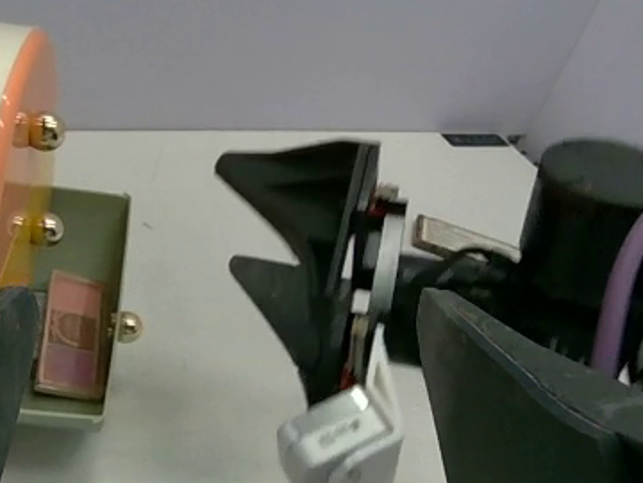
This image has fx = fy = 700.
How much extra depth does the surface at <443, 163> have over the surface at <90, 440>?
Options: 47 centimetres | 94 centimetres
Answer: 47 centimetres
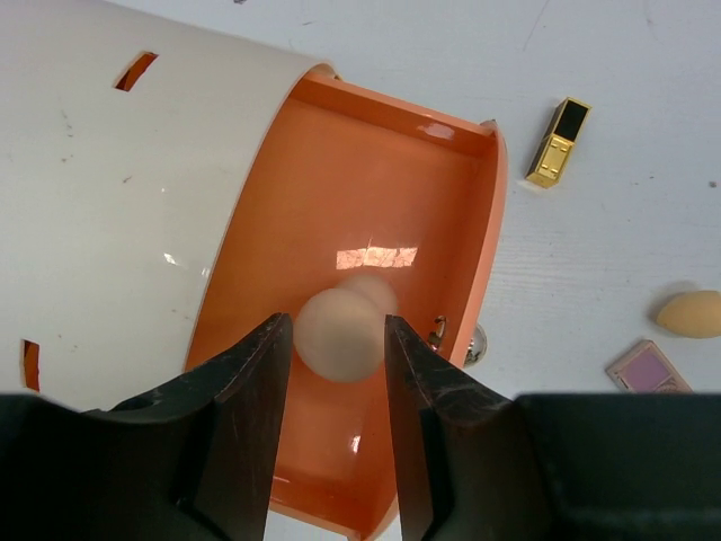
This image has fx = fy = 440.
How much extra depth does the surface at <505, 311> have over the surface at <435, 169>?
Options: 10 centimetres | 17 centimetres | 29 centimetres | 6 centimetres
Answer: 17 centimetres
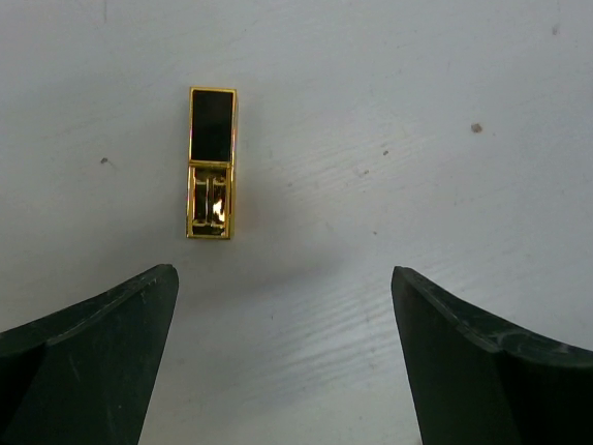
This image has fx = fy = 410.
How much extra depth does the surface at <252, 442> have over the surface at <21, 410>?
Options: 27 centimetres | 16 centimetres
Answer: 16 centimetres
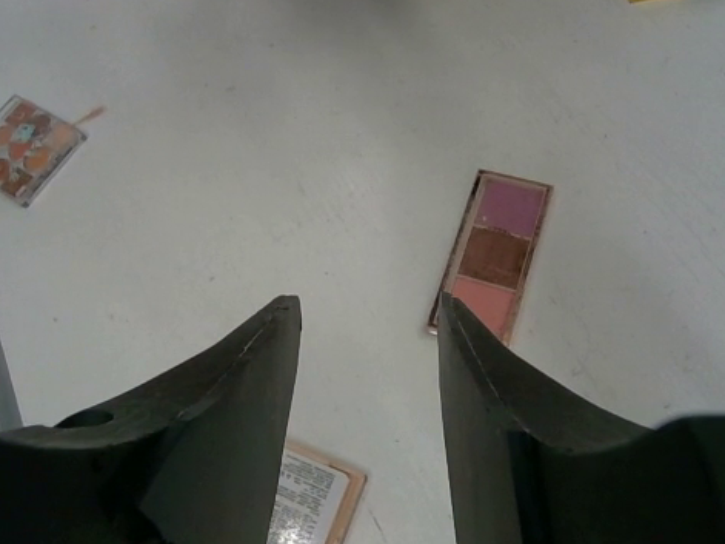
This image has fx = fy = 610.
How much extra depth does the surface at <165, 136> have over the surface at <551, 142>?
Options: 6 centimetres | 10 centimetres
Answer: 6 centimetres
